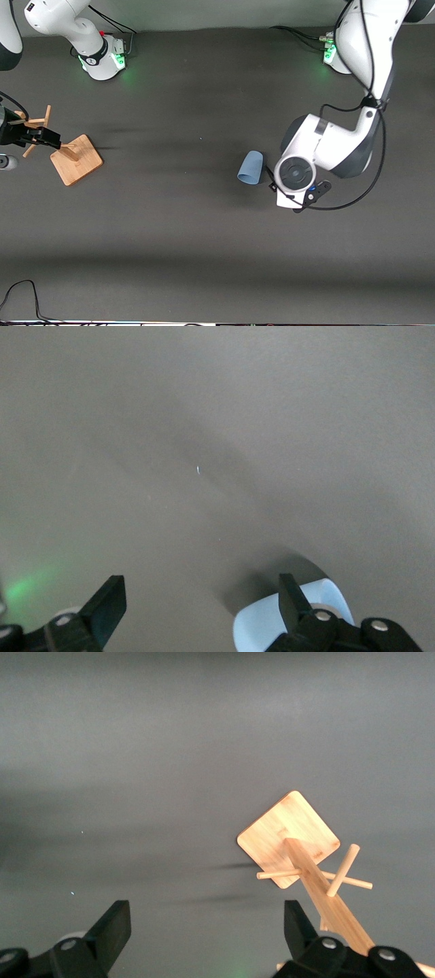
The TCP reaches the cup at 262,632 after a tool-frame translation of 2 inches to the right, 3 inches down and 3 inches forward.
